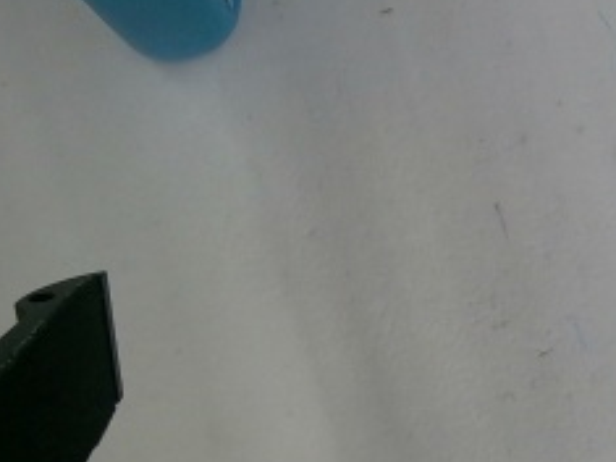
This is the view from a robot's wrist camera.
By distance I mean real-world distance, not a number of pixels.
Can you measure the spot at (289, 405) to the spot at (321, 64)? A rough figure will do.
roughly 13 cm

If I'm looking through this camera, how far away is the spot at (321, 64)? A rough figure will do.
roughly 22 cm

How far away from the viewer does the spot at (407, 426) sit? A rough figure will do.
roughly 22 cm

If I'm looking through this camera, how far away is the spot at (250, 206)? A rough figure will do.
roughly 22 cm

In this photo, does the spot at (289, 405) lie less than 40 cm from the point the shot was taken from? Return a boolean.
true

Is the separation between the spot at (344, 143) and the camera under 40 cm? Return a boolean.
true

